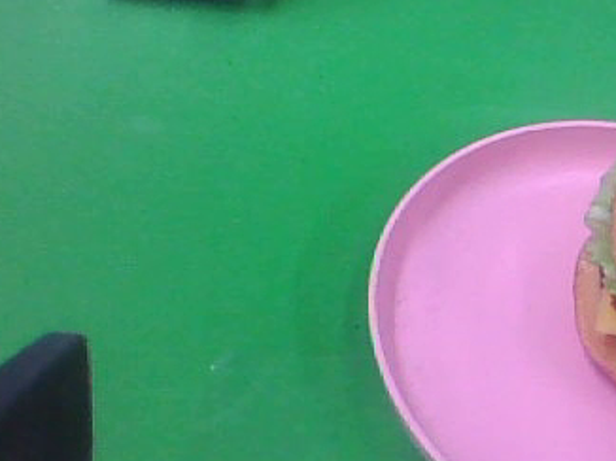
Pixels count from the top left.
Exercise: find the lateral displacement from the fingertips to the round pink plate seen at (484,367). I need it in mm.
47 mm right

Along the gripper's pointing direction, how far is the fingertip plane from the round pink plate seen at (484,367) (mm)?
229 mm

